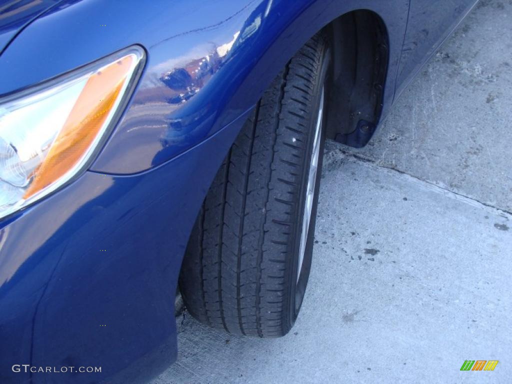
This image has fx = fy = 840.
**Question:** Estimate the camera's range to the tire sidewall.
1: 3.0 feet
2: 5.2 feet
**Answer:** 2: 5.2 feet

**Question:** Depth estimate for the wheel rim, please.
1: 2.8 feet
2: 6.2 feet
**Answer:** 2: 6.2 feet

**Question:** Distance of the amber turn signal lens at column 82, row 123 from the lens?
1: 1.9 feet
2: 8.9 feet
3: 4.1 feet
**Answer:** 3: 4.1 feet

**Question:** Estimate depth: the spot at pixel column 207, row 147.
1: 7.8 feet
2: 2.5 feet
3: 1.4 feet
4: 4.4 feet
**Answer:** 4: 4.4 feet

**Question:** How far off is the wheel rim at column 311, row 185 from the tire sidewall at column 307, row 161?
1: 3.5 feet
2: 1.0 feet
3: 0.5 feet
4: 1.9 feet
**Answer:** 2: 1.0 feet

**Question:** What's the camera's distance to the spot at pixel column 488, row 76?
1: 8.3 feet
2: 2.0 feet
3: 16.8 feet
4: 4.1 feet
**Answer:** 1: 8.3 feet

